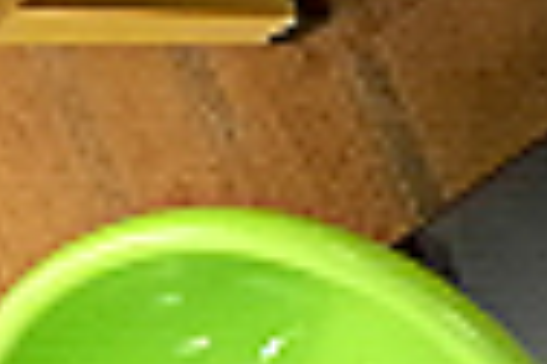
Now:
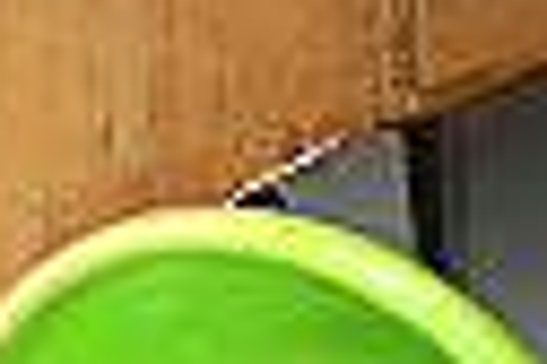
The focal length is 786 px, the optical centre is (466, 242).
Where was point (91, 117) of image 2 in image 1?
hidden
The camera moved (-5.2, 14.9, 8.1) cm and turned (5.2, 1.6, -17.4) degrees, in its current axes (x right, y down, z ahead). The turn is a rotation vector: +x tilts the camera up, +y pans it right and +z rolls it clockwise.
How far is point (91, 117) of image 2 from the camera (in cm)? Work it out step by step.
Same point in image 1: hidden, so can't triangulate
Depth by eye: about 114.2 cm
